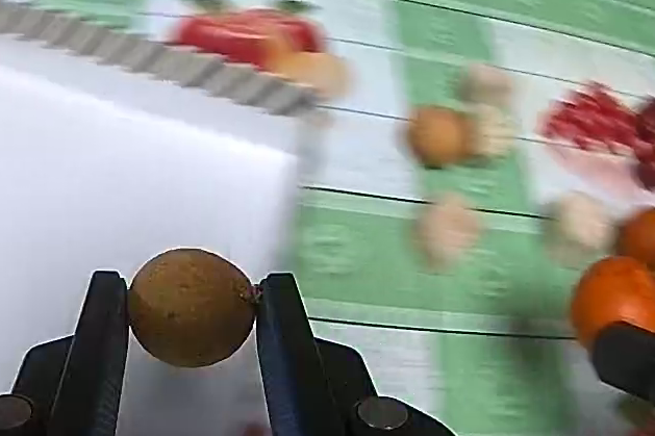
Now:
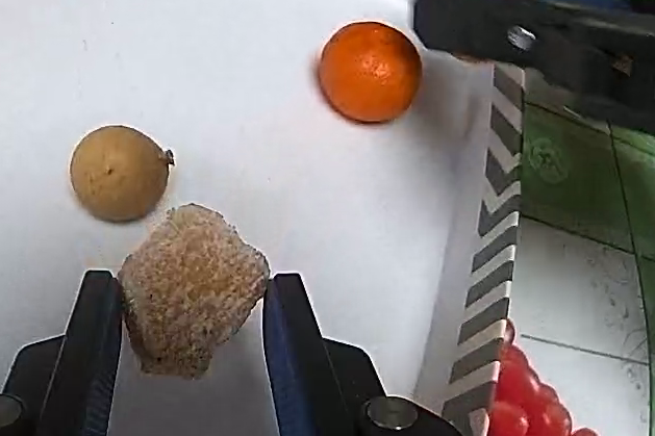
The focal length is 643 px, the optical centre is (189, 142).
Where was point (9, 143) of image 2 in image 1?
out of view
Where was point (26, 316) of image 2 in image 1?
out of view
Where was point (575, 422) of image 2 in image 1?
out of view
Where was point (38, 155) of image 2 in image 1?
out of view
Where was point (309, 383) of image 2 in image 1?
on the gripper
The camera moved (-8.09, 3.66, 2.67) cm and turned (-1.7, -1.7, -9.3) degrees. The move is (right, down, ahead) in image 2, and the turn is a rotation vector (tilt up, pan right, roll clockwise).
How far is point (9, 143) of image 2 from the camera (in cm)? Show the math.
In image 1: out of view, so can't triangulate
Depth ≈ 17.3 cm
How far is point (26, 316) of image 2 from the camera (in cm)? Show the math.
In image 1: out of view, so can't triangulate
Depth ≈ 14.5 cm
